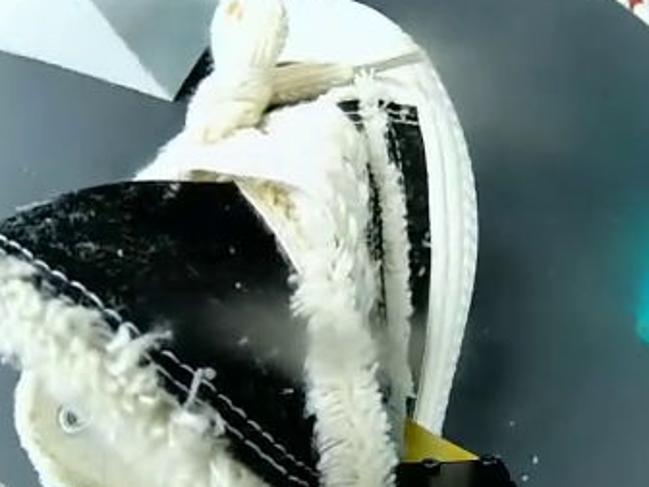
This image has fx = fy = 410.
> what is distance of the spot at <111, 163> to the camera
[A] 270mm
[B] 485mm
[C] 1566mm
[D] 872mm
A
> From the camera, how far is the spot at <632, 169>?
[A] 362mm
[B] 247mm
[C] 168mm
B
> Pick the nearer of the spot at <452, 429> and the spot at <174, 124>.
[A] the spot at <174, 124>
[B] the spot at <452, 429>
B
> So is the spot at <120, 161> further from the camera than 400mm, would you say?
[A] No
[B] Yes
A
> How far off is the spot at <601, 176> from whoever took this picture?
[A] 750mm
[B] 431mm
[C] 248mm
C
